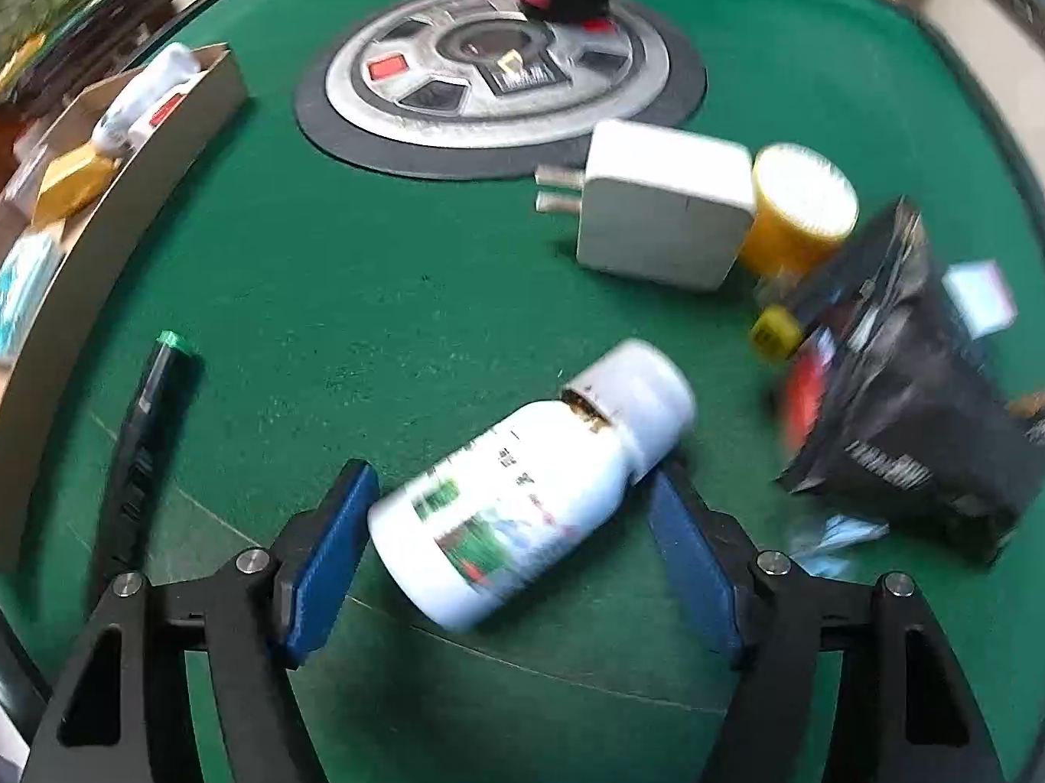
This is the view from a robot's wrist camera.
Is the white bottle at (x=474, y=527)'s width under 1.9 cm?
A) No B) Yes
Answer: A)
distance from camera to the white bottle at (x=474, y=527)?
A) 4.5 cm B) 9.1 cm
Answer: B)
